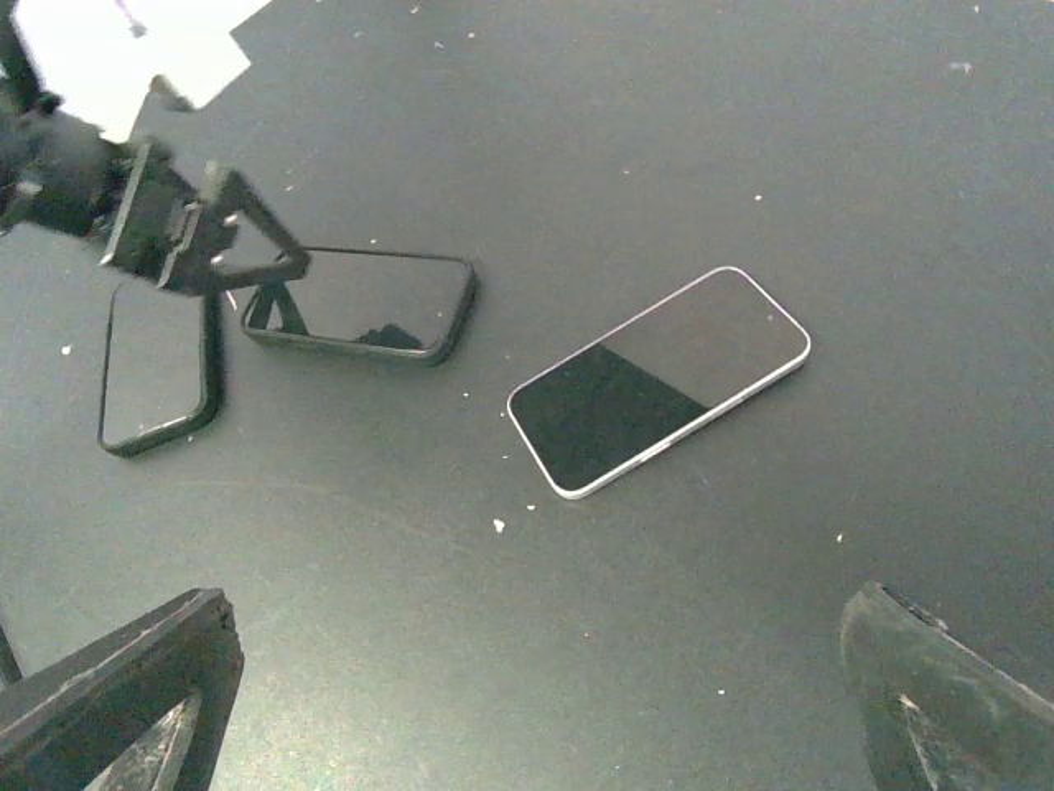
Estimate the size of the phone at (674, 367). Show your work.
Physical size ≈ 14.7 cm
Endpoints: (533, 453), (778, 305)
Size in the image = √((778 - 533)² + (453 - 305)²) = 286 px
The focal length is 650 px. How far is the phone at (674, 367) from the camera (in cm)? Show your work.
Depth = focal length × physical size / size in the image = 650 × 14.7 / 286 = 33.4 cm
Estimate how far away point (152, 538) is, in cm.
36.6
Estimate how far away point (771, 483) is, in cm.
29.5
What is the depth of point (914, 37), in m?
0.414
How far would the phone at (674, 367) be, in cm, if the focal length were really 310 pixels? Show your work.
Depth = focal length × physical size / size in the image = 310 × 14.7 / 286 = 15.9 cm
